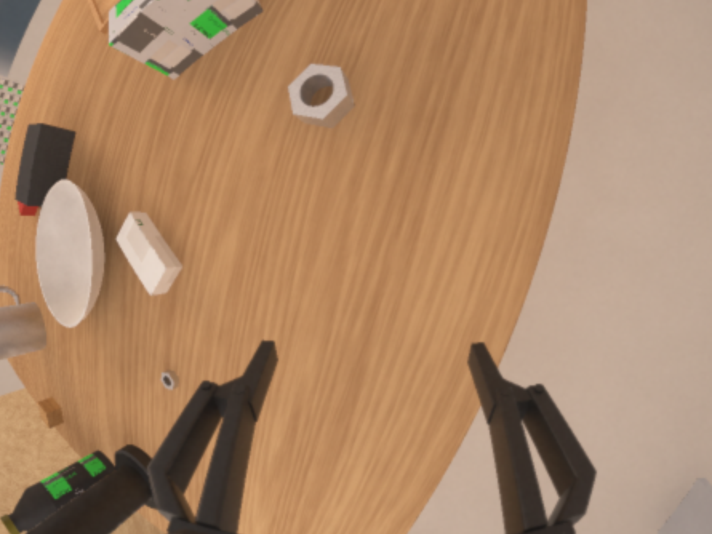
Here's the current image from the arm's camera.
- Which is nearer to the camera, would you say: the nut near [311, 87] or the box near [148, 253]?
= nut
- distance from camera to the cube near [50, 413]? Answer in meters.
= 0.344
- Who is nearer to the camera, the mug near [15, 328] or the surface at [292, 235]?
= surface at [292, 235]
